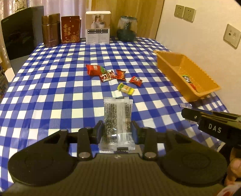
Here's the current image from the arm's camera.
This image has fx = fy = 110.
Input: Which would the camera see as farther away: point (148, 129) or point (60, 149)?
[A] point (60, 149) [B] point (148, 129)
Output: [B]
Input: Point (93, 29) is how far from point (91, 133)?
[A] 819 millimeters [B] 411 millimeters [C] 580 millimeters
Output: [C]
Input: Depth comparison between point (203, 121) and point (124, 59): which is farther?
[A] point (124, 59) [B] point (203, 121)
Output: [A]
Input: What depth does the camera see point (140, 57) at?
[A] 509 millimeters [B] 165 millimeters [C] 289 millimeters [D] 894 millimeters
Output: [A]
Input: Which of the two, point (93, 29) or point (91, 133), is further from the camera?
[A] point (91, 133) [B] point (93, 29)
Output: [B]
